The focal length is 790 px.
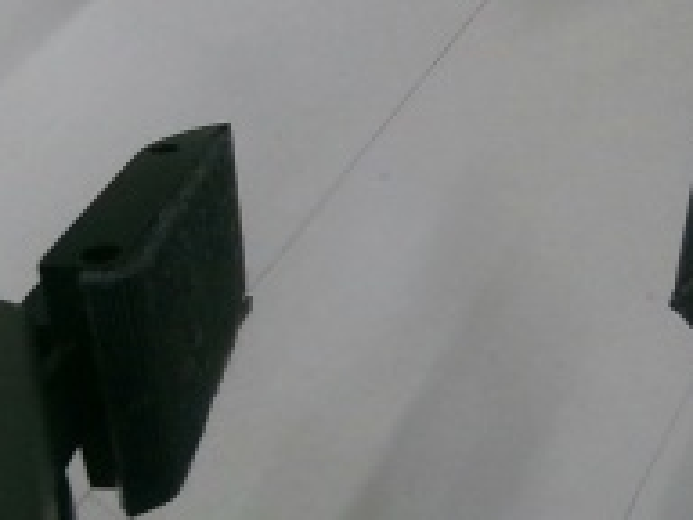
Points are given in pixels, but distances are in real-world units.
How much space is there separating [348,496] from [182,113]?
0.107 m

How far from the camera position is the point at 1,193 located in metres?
0.201

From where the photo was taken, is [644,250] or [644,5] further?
[644,5]

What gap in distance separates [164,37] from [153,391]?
0.518 feet

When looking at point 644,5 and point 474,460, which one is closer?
point 474,460

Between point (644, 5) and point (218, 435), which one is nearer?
point (218, 435)

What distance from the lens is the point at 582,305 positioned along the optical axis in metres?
0.168

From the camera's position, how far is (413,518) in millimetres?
152

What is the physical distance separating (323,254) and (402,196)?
2.4 cm

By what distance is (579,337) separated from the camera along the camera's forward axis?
16.5cm

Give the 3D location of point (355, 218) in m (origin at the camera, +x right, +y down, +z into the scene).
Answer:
(0.003, -0.010, 0.185)

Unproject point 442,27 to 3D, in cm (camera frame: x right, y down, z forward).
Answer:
(2.6, -6.3, 20.9)

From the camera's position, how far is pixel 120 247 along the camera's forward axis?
0.083 m

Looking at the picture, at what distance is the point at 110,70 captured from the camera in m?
0.216

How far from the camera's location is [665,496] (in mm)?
148

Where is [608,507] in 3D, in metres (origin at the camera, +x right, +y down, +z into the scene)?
(0.051, 0.048, 0.148)

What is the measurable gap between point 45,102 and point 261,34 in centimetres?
6.0

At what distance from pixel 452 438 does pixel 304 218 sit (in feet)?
0.205

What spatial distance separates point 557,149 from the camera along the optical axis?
18.7 centimetres

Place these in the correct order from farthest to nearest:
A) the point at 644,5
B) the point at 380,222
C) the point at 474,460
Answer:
the point at 644,5
the point at 380,222
the point at 474,460

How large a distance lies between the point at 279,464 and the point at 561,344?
6.4 cm

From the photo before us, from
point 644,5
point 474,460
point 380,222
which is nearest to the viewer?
point 474,460

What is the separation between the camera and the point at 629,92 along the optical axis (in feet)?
0.633
